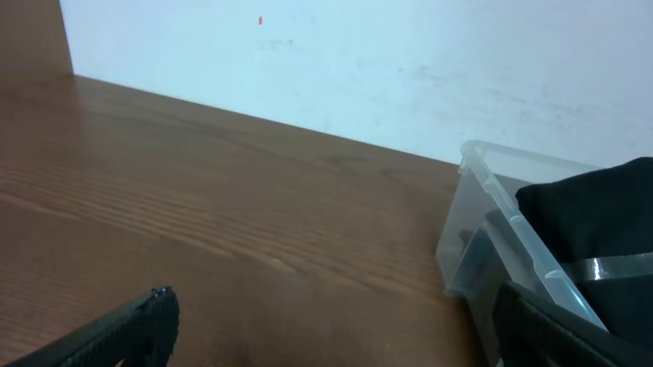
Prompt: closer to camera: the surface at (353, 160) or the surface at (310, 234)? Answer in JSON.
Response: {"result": "surface at (310, 234)"}

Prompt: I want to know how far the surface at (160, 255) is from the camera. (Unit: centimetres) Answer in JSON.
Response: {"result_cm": 31}

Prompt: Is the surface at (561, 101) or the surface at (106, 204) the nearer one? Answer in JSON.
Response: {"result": "surface at (106, 204)"}

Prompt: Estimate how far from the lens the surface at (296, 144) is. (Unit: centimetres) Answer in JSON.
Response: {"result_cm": 56}

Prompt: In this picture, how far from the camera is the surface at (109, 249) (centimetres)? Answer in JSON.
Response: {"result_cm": 30}

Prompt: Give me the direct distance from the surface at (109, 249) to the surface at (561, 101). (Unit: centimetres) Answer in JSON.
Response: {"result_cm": 67}

